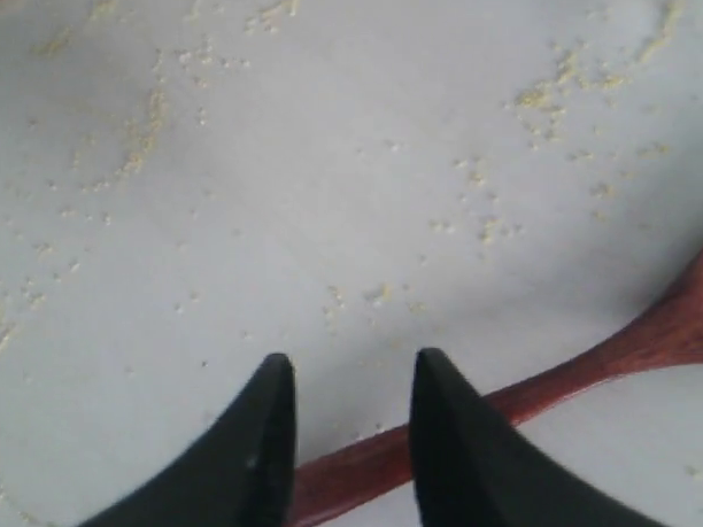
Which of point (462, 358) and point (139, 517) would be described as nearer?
point (139, 517)

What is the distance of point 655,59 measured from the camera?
0.165 m

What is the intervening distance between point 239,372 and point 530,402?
8.5 centimetres

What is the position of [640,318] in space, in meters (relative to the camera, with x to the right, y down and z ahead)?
(0.077, 0.015, 0.153)

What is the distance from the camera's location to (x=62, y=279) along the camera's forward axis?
0.189 metres

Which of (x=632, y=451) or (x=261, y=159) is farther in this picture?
(x=261, y=159)

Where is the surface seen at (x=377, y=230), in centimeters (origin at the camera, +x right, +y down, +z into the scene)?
(0.8, -1.0, 17.3)

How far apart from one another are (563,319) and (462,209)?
0.042 metres

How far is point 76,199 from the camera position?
19.2 cm

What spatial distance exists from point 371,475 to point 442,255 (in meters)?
0.065

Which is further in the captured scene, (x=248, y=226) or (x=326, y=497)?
(x=248, y=226)

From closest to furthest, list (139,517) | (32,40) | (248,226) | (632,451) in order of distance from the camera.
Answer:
(139,517), (632,451), (248,226), (32,40)

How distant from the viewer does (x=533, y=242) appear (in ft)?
0.543

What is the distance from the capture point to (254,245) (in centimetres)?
17.9

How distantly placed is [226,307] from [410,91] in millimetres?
89

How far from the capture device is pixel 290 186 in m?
0.180

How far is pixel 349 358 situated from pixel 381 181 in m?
0.055

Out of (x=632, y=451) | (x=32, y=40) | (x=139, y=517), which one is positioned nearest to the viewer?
(x=139, y=517)

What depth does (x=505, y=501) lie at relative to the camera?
0.069 metres

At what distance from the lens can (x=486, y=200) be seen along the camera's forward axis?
0.555 ft

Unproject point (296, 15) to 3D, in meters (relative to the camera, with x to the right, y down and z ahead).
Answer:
(-0.018, -0.083, 0.187)

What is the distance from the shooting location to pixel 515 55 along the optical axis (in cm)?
17.2

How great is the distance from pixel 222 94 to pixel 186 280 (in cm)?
6.3
